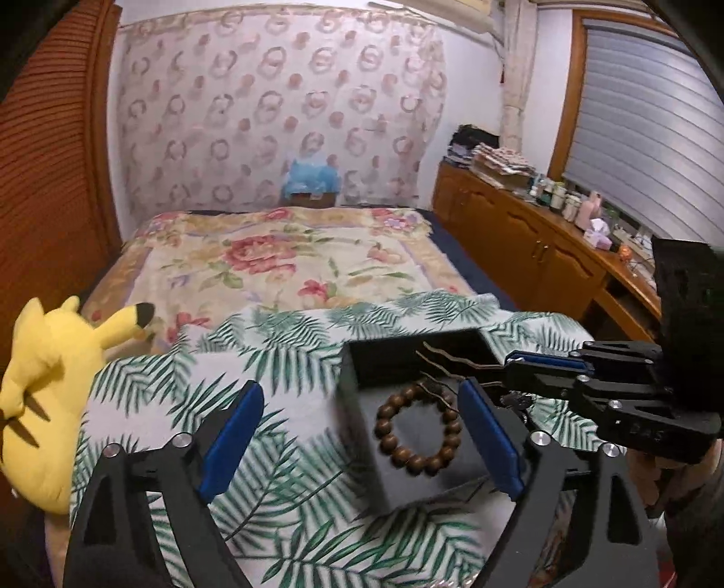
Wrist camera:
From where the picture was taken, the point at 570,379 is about 5 inches away.
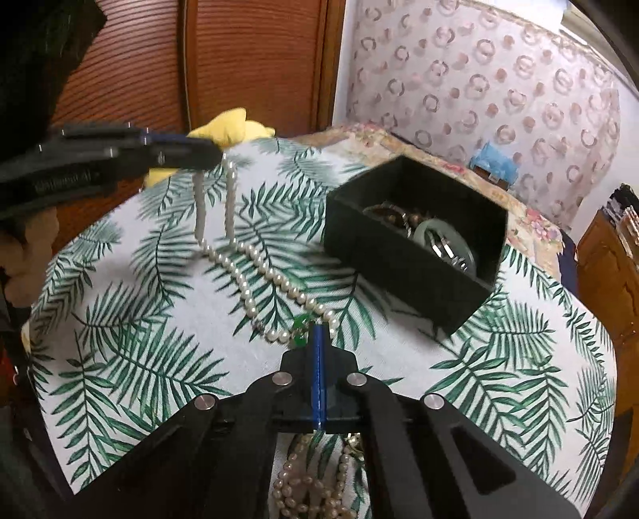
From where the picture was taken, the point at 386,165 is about 8 inches away.
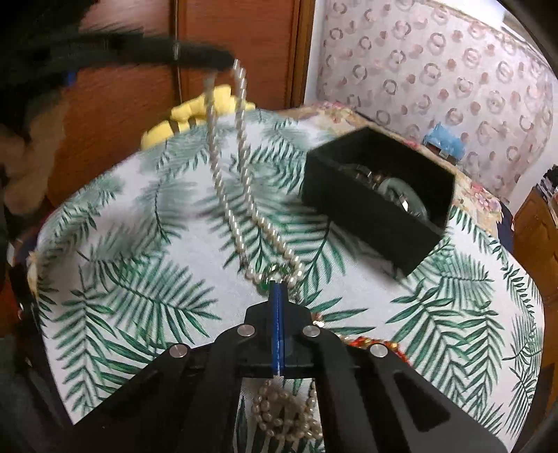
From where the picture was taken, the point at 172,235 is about 7 inches away.
